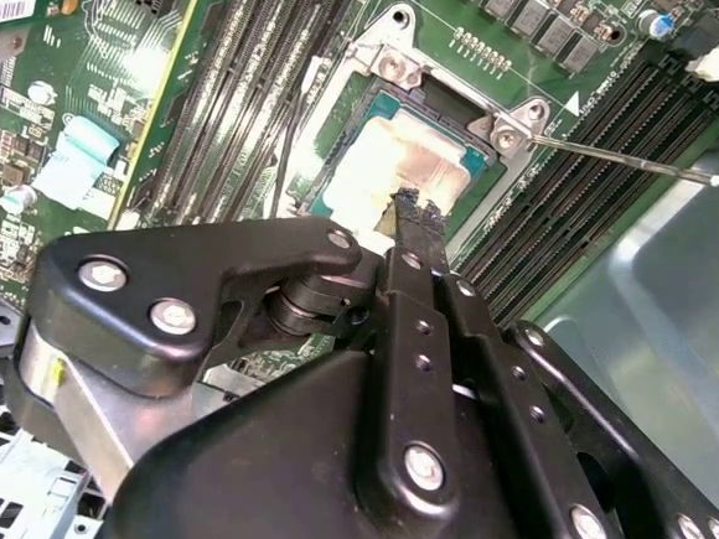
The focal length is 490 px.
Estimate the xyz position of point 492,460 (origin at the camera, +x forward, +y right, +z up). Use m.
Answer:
(0.080, 0.022, -0.031)

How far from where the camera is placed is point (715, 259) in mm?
158

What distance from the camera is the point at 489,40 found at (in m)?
0.15

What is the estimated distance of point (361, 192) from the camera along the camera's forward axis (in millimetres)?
177

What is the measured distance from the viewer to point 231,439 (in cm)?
6.1

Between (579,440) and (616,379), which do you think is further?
(616,379)

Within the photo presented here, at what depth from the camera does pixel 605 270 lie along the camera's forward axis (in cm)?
19.5

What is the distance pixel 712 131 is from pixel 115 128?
21.1 centimetres

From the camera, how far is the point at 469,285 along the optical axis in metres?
0.13

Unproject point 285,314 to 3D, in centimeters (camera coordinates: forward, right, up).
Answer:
(10.9, -1.6, -1.0)

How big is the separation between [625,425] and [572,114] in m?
0.11

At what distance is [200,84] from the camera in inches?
6.35

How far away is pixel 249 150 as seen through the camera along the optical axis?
0.576 feet

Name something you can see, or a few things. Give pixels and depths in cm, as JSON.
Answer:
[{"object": "thin locking lever", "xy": [617, 159], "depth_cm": 12.8}]

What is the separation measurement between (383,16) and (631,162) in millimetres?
85

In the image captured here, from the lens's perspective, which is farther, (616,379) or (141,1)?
(616,379)

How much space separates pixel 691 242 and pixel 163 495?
18.4cm

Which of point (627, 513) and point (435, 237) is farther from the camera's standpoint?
point (435, 237)
